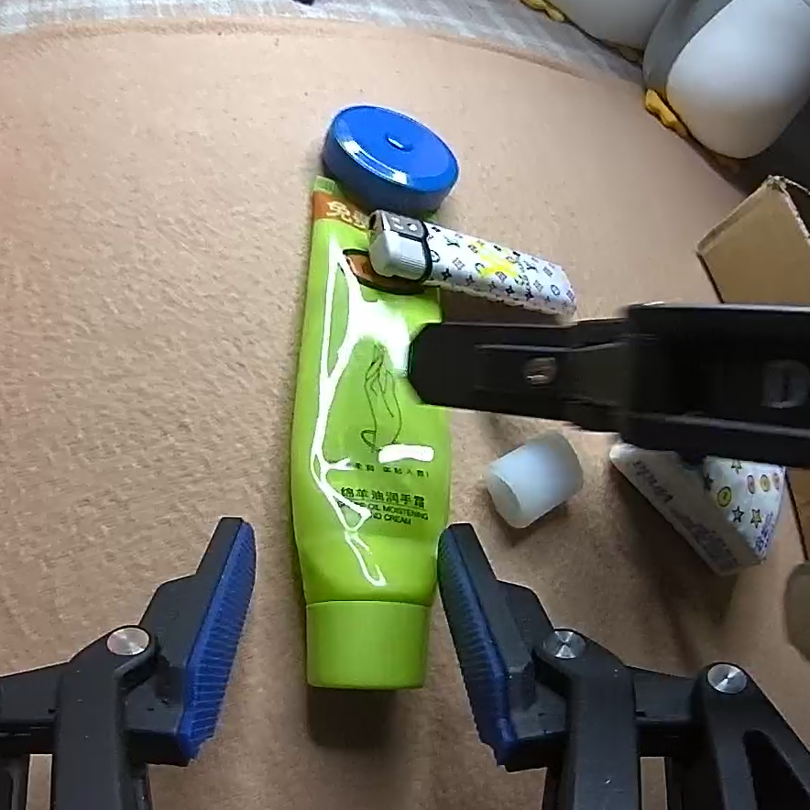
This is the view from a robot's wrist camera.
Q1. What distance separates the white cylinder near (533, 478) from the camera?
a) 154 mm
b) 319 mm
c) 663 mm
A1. a

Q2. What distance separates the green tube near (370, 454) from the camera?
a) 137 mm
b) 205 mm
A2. a

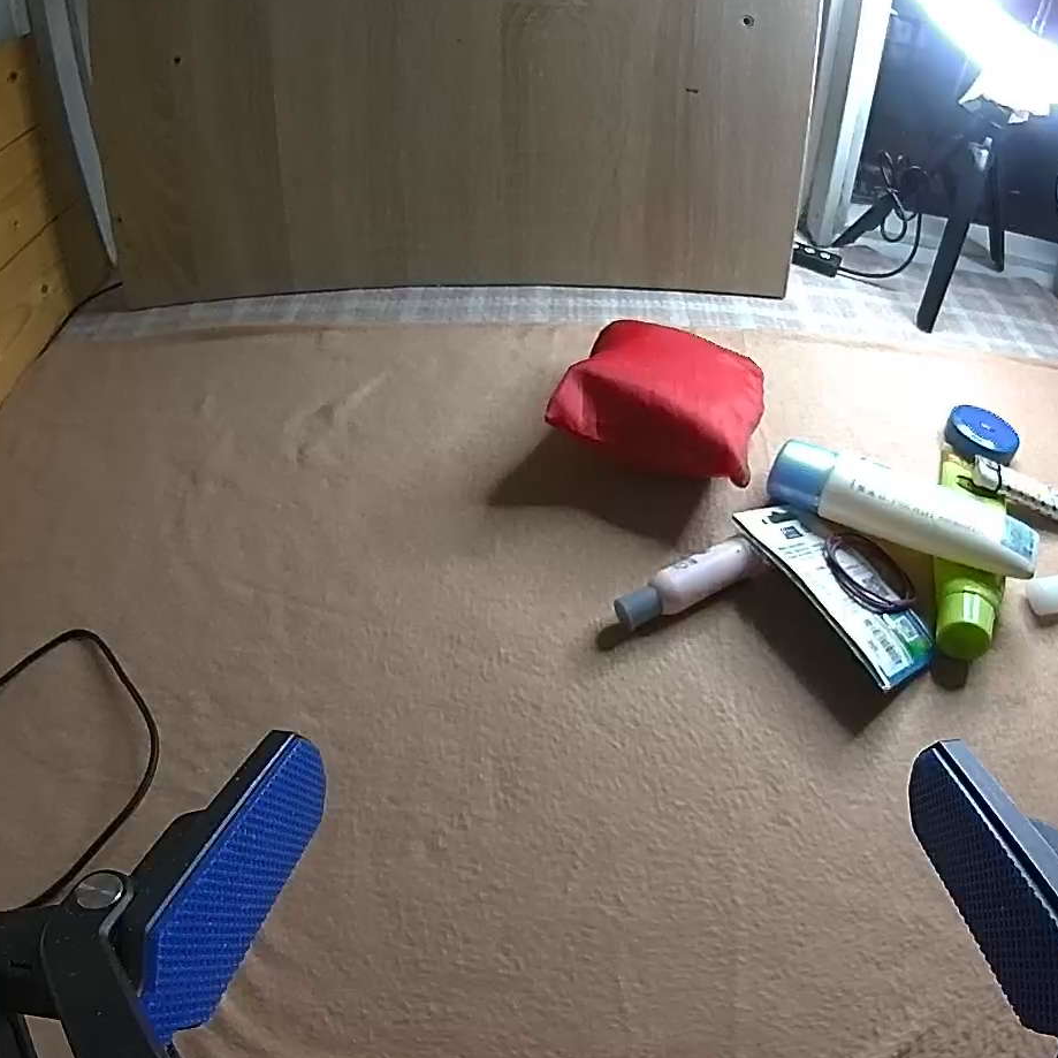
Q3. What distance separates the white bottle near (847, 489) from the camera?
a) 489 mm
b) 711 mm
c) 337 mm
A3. c

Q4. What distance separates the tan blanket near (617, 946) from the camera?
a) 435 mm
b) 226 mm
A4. b

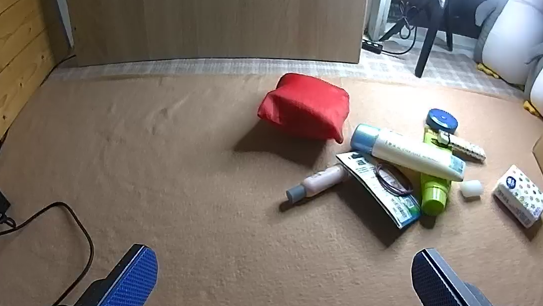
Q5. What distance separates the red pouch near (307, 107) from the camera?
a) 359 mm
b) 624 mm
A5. a

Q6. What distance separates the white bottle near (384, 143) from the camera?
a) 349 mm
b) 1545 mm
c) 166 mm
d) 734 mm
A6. a

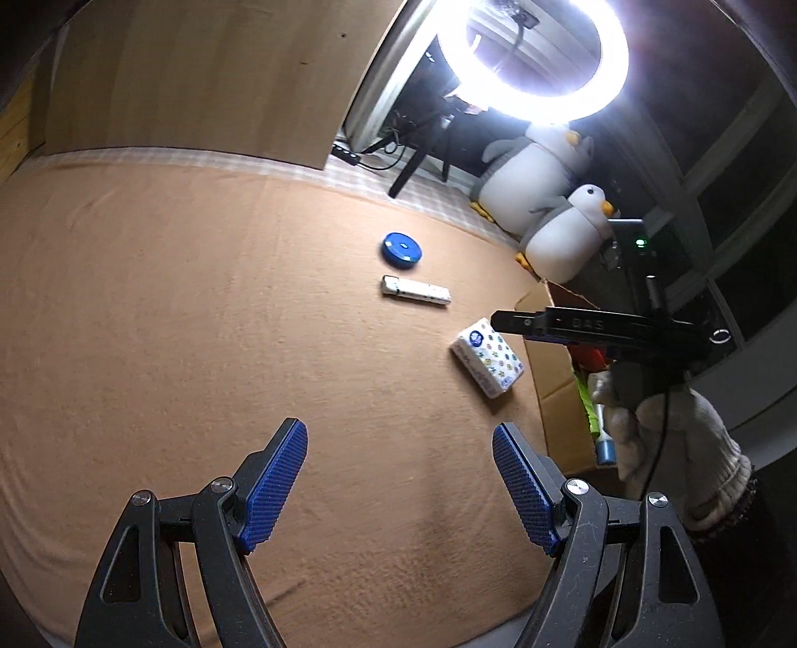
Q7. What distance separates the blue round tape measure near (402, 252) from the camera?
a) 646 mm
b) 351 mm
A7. b

